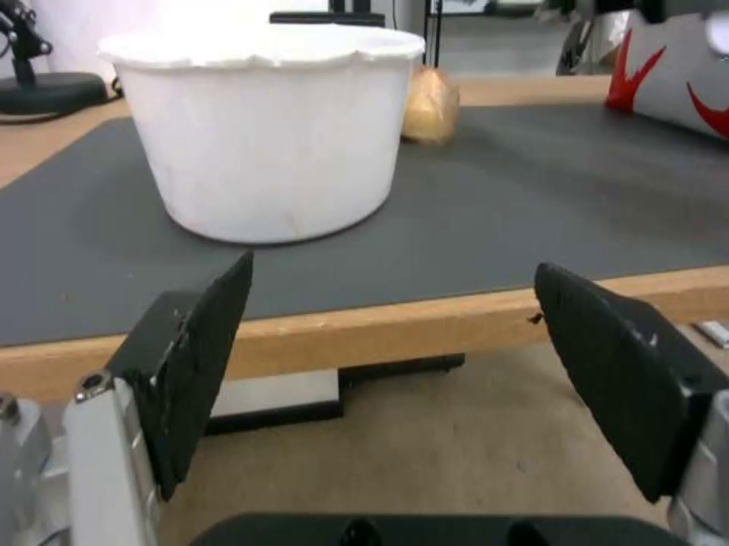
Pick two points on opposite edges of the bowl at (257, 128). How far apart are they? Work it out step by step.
Actual size ≈ 17.7 cm
Edges: (130, 112), (398, 147)
Apparent size = √((398 - 130)² + (147 - 112)²) = 270 px
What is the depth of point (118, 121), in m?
0.478
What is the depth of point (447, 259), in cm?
24.5
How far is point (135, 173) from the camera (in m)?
0.344
